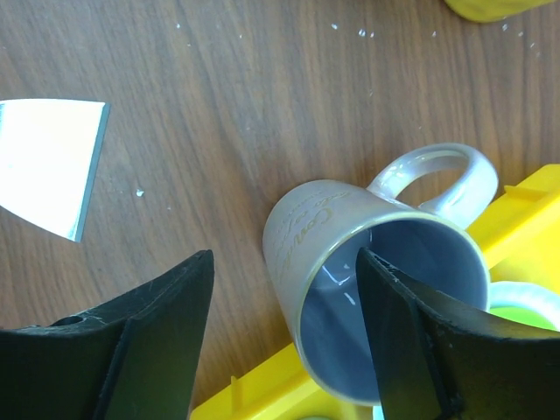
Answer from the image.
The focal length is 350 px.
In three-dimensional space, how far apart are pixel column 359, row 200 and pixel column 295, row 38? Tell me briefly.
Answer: Measured point to point, pixel column 359, row 200 and pixel column 295, row 38 are 0.125 meters apart.
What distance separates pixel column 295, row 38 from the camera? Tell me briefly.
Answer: In this image, the depth of pixel column 295, row 38 is roughly 0.219 meters.
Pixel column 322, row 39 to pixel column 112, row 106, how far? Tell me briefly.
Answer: Straight-line distance, pixel column 322, row 39 to pixel column 112, row 106: 0.139 meters.
